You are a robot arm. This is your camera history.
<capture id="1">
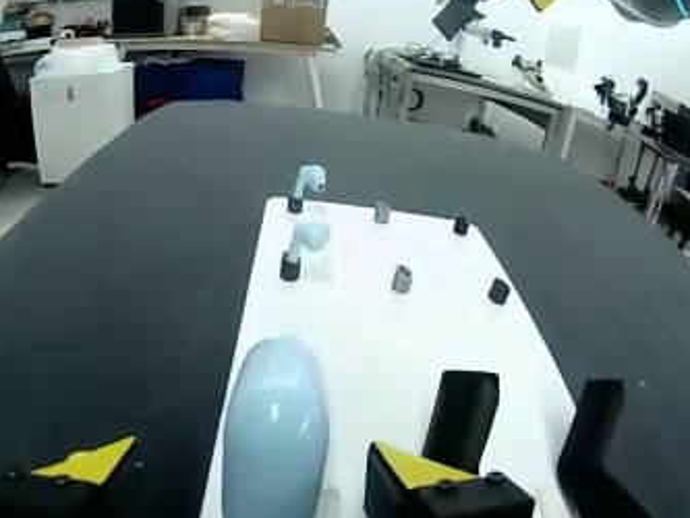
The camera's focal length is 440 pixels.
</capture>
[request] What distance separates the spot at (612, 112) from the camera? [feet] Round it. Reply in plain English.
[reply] From the viewpoint of this photo, the spot at (612, 112) is 8 ft away.
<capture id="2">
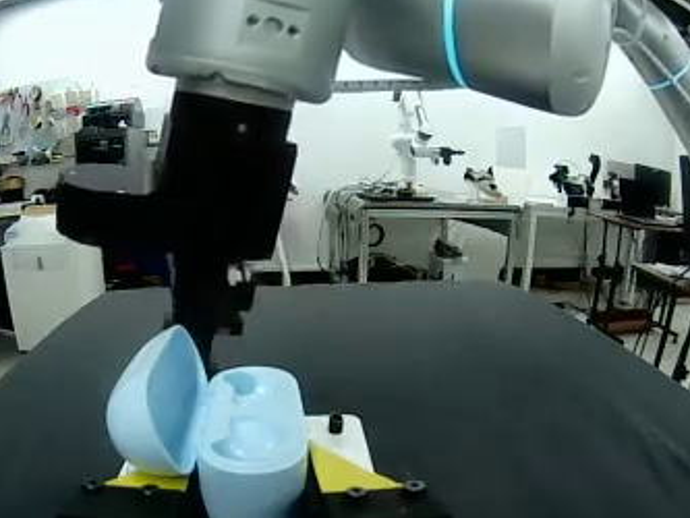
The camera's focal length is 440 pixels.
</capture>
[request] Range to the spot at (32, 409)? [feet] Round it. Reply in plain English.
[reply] The camera is separated from the spot at (32, 409) by 1 ft.
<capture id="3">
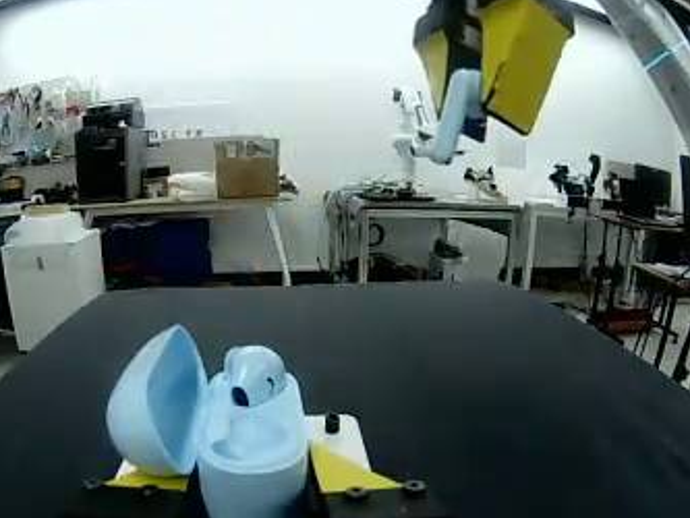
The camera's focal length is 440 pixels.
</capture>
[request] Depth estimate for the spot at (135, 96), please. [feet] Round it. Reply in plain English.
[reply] From the lens, the spot at (135, 96) is about 9 ft away.
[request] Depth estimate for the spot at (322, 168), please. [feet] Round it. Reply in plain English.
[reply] In this image, the depth of the spot at (322, 168) is roughly 10 ft.
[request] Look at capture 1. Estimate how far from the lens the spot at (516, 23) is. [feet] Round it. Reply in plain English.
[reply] The photo places the spot at (516, 23) at a depth of 9 ft.
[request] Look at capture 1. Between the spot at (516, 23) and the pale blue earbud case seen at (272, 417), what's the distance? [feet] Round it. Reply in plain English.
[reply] The spot at (516, 23) and the pale blue earbud case seen at (272, 417) are 11 ft apart.
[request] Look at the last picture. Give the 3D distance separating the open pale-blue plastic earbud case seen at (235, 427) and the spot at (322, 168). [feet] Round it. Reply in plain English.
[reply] Measured in 3D, the distance from the open pale-blue plastic earbud case seen at (235, 427) to the spot at (322, 168) is 10 ft.
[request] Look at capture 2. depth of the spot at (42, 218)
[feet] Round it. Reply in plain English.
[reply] From the lens, the spot at (42, 218) is about 6 ft away.
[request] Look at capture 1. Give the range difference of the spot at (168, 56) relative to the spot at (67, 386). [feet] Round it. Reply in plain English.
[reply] The front-to-back separation from the spot at (67, 386) back to the spot at (168, 56) is 7 ft.
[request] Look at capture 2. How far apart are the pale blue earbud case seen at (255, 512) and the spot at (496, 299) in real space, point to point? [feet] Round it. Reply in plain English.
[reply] The spot at (496, 299) lies at a distance from the pale blue earbud case seen at (255, 512) of about 2 ft.
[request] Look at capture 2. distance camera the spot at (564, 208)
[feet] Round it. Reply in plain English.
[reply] Measured from the camera, the spot at (564, 208) is 9 ft away.
